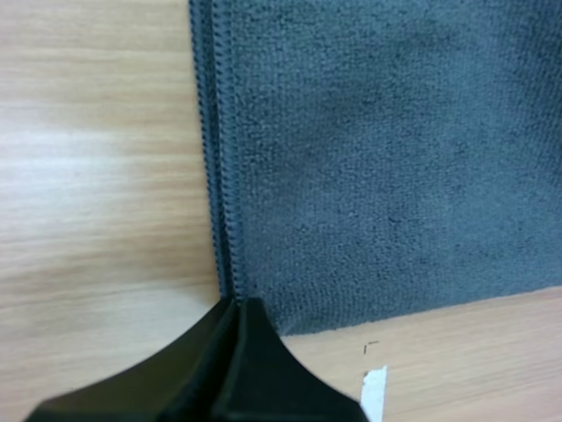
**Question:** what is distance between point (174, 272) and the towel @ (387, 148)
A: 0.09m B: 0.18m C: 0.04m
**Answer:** A: 0.09m

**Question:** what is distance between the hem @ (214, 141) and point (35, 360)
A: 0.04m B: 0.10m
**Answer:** B: 0.10m

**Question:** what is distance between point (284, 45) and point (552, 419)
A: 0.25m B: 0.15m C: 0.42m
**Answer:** A: 0.25m

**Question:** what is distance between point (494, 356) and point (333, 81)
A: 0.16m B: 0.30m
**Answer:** A: 0.16m

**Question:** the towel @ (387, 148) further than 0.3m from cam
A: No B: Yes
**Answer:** A: No

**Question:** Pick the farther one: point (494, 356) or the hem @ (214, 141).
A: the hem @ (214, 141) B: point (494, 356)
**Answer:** B: point (494, 356)

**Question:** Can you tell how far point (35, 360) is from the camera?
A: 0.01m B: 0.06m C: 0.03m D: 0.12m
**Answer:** D: 0.12m

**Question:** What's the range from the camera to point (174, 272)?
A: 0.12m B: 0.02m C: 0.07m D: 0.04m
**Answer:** A: 0.12m

